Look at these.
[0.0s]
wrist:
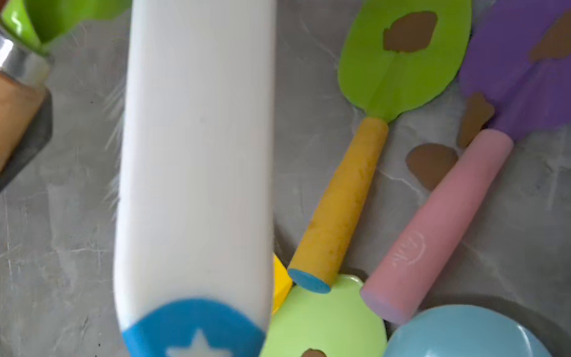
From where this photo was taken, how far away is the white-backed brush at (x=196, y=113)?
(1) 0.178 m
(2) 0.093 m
2
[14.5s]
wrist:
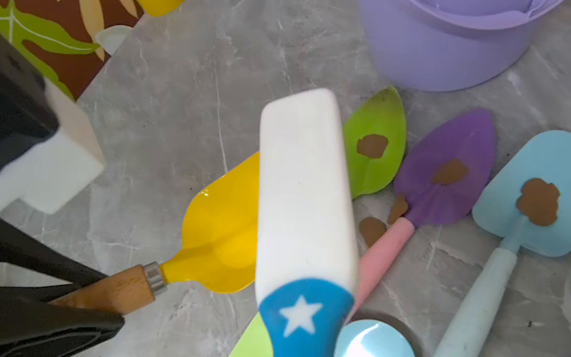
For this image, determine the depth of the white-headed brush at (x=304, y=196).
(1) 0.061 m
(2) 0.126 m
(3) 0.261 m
2
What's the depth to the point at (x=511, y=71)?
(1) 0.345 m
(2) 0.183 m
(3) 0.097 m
1
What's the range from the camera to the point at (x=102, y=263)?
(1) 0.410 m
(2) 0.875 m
1
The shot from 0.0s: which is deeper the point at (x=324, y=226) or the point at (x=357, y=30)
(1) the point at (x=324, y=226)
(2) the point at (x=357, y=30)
2
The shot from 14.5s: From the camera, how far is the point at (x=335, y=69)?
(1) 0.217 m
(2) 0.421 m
2
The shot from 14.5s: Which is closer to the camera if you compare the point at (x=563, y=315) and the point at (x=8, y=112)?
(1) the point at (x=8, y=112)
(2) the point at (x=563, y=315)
1
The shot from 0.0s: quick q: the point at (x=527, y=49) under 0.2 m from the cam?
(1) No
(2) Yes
1
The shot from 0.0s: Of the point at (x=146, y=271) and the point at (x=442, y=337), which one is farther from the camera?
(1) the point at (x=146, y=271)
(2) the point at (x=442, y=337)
2
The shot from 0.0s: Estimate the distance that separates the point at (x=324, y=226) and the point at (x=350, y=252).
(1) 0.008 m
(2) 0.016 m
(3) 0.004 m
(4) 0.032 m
4
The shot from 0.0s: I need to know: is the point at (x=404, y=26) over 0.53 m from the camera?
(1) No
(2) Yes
1
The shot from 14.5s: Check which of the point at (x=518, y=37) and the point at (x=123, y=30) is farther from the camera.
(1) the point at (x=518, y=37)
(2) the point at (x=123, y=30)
2
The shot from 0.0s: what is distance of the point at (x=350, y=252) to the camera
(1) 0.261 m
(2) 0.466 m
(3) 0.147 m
1
